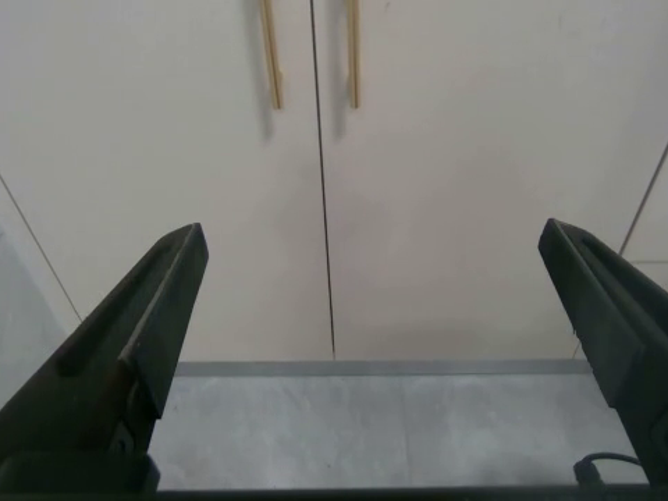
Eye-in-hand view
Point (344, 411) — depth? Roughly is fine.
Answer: 32 in.
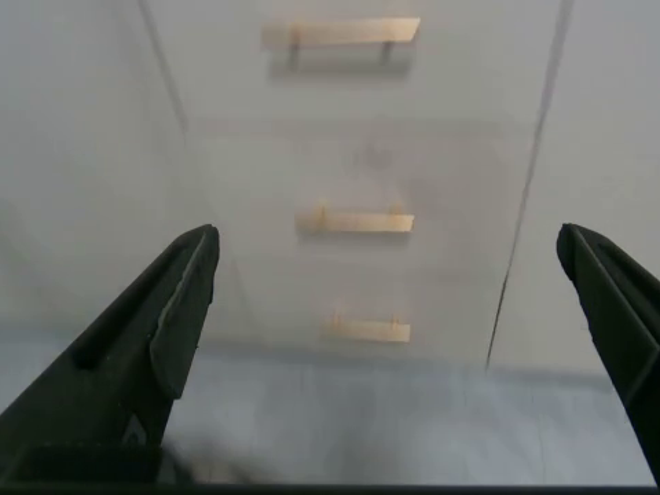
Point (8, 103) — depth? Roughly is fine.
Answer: 23 in.
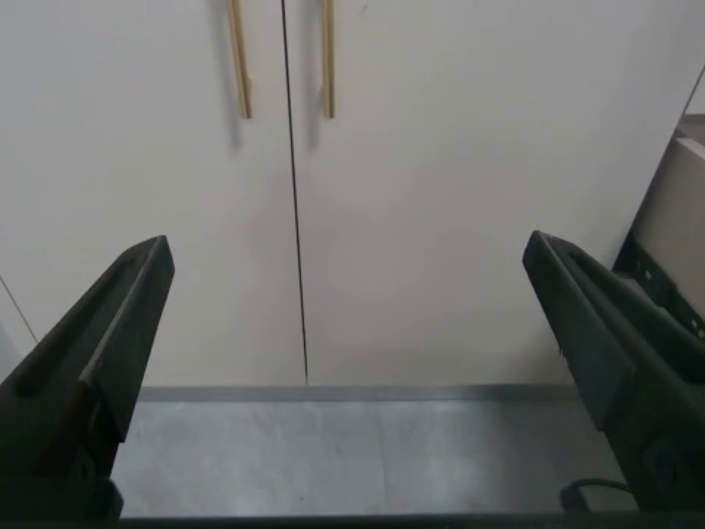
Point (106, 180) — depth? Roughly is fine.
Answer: 20 in.
